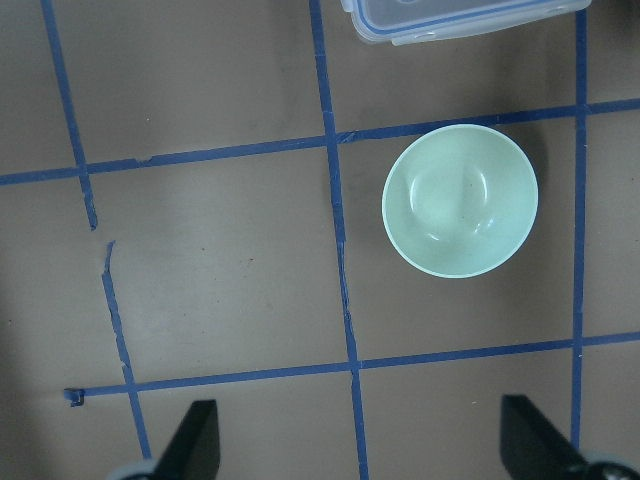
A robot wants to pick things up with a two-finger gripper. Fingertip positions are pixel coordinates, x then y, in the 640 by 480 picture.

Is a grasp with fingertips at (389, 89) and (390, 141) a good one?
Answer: No

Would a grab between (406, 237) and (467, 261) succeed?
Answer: No

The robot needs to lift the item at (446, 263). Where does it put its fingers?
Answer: [[408, 269], [438, 220]]

